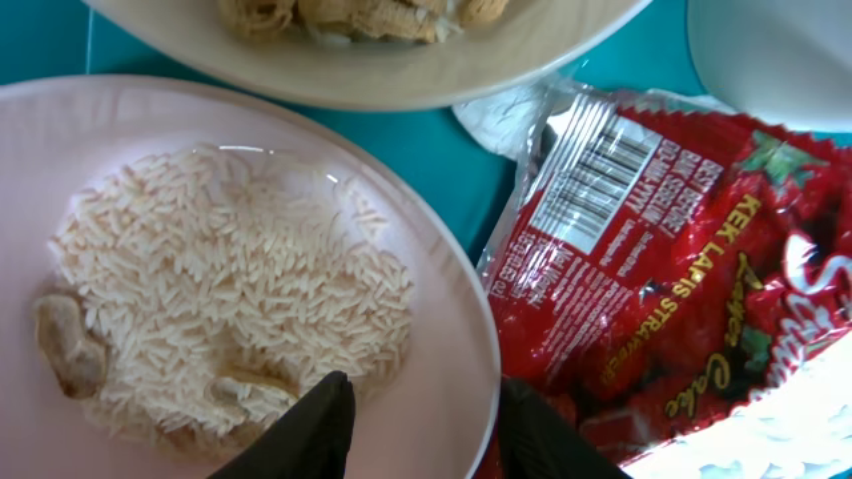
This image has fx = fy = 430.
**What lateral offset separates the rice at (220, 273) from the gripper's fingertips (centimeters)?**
Left by 5.1 centimeters.

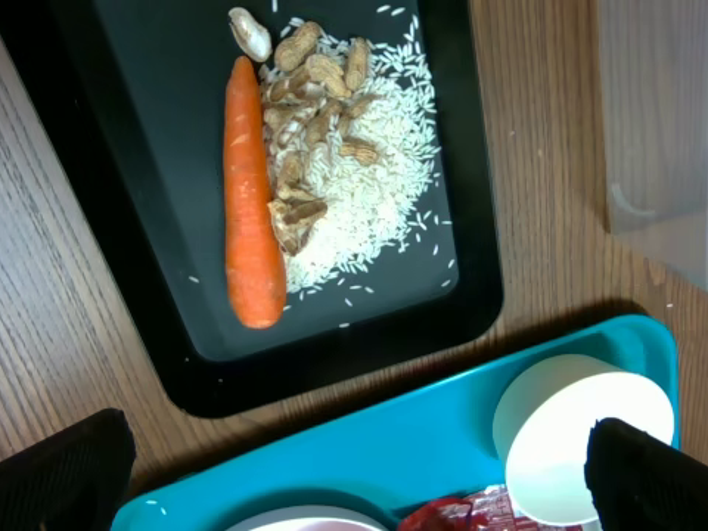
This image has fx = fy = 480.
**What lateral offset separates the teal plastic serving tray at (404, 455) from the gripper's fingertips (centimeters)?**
Right by 3.2 centimeters.

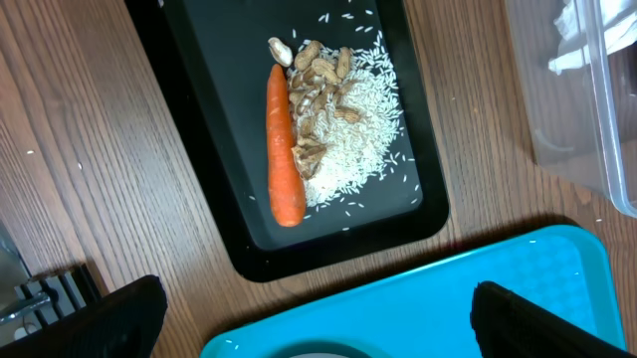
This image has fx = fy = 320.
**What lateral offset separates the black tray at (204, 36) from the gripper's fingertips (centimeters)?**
Left by 9.6 centimeters.

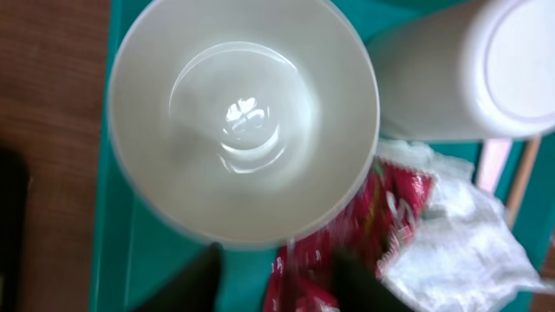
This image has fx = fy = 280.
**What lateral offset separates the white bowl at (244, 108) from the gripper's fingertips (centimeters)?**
Left by 1.8 centimeters.

